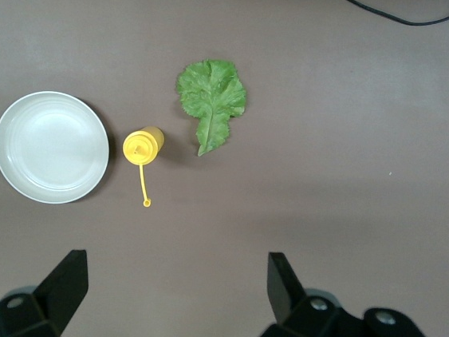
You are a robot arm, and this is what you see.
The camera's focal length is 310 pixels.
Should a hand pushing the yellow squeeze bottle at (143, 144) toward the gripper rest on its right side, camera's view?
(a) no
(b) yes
a
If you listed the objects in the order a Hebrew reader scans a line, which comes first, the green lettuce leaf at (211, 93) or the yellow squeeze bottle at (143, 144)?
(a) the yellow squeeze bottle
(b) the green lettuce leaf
b
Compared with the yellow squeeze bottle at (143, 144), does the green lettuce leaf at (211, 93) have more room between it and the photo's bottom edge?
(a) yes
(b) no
a
